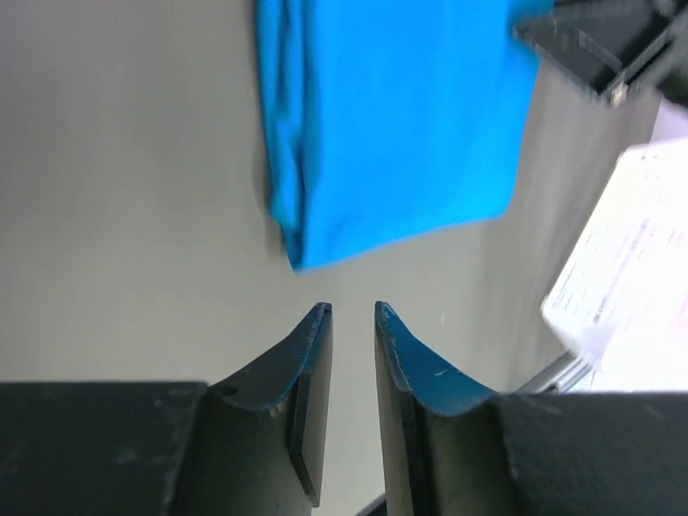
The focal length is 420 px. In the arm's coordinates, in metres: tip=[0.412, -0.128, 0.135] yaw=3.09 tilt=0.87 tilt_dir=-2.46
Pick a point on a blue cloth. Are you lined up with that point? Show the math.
Blue cloth: at (395, 101)
Spot straight below the gripper: (214, 242)
Offset right in the picture ≈ 0.112 m
Offset up in the picture ≈ 0.074 m
Picture right, in the arm's axes = (cos(yaw), sin(yaw)) = (cos(3.09), sin(3.09)) = (-0.999, 0.052)
Picture up, in the arm's axes = (-sin(yaw), cos(yaw)) = (-0.052, -0.999)
Move = offset right * picture right + offset up * picture up = 0.112 * (-0.999, 0.052) + 0.074 * (-0.052, -0.999) = (-0.116, -0.068) m
New position = tip + move = (0.412, -0.128) + (-0.116, -0.068) = (0.296, -0.196) m
Length of the move = sqrt((-0.116)^2 + (-0.068)^2) = 0.134 m
Lined up (within 0.02 m)? 0.134 >= 0.02, so no
